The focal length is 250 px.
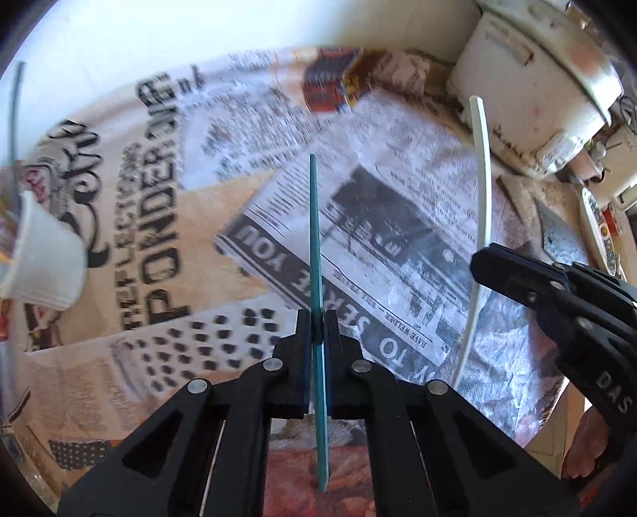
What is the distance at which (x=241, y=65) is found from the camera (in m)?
0.21

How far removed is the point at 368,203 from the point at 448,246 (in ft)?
0.29

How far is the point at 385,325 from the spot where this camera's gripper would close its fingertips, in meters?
0.07

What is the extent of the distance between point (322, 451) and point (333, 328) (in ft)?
0.24

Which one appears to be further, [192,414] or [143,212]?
[143,212]

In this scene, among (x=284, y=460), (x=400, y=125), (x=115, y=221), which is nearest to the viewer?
(x=284, y=460)

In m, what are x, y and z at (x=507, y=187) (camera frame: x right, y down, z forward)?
(0.244, -0.089, 0.239)

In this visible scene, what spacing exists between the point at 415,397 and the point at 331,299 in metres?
0.12

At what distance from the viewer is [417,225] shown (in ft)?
0.69

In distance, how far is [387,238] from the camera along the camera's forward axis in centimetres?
20.2

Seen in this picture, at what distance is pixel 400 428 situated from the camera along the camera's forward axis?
0.163 feet

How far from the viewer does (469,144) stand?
27.6 cm

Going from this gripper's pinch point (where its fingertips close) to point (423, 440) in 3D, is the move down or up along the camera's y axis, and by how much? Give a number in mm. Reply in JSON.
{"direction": "down", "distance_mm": 21}

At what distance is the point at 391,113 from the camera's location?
268 mm

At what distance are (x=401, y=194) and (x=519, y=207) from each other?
17.5cm

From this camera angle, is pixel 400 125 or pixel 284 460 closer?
pixel 284 460

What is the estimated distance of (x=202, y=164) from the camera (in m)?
0.20

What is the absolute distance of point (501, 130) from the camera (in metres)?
0.23

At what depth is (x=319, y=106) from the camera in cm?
25.3

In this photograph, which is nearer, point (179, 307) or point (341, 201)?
point (179, 307)

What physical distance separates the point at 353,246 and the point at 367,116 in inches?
6.94

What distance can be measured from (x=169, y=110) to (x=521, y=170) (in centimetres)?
49.1

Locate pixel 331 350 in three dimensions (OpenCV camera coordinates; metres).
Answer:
(0.005, 0.035, 0.087)

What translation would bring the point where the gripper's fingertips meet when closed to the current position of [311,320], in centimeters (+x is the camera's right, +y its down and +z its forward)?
(-0.4, -0.4, -1.6)

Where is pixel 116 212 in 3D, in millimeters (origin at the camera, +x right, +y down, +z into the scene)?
(-201, -44, 177)

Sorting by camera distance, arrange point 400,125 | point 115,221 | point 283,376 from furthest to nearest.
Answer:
point 400,125 > point 115,221 > point 283,376

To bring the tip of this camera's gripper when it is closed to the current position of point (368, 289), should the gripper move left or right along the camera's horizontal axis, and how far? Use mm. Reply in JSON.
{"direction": "right", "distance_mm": 38}
